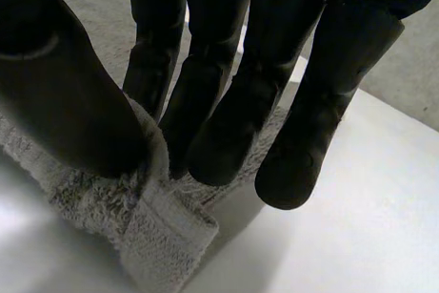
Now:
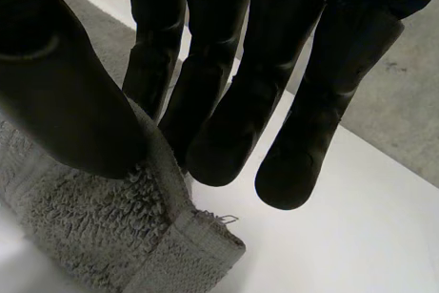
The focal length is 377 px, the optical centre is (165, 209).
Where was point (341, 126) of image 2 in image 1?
[423, 125]
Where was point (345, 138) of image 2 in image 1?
[431, 138]
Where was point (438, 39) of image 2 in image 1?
out of view
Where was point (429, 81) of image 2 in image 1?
out of view
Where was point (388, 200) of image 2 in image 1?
out of view
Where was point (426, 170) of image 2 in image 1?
out of view
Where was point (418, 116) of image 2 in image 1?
out of view
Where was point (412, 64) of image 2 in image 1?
out of view
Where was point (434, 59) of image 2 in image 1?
out of view
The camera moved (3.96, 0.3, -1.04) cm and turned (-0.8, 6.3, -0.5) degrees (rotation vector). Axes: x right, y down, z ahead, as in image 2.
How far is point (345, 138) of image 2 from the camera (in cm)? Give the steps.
In image 1: (431, 138)
Lens distortion: too large to triangulate
Depth by eye ≈ 54.3 cm
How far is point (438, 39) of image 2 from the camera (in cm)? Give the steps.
In image 1: out of view, so can't triangulate
Depth by eye ≈ 50.7 cm
